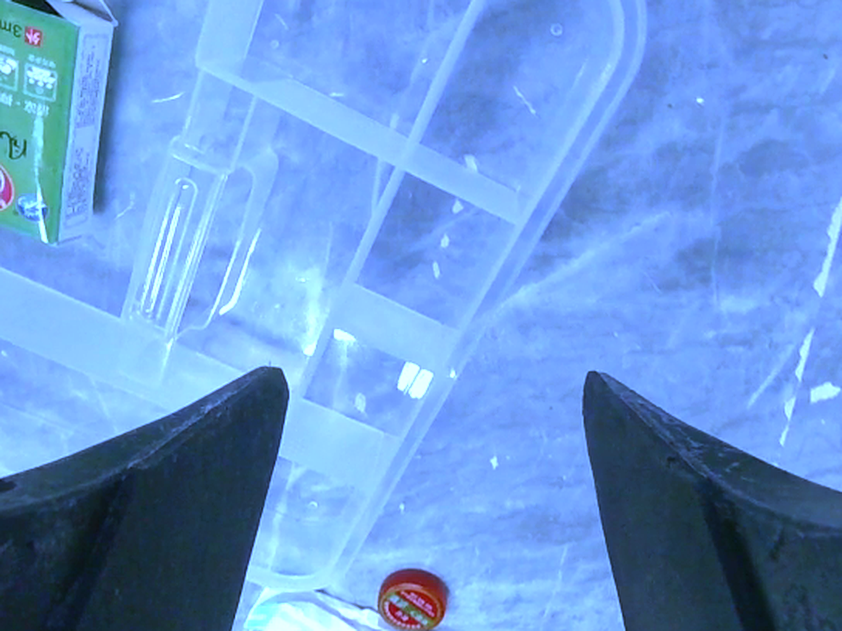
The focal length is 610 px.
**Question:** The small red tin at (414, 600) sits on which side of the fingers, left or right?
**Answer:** left

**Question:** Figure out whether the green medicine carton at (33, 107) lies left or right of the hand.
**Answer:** left

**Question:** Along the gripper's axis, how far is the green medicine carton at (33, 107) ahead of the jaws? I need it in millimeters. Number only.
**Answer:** 42

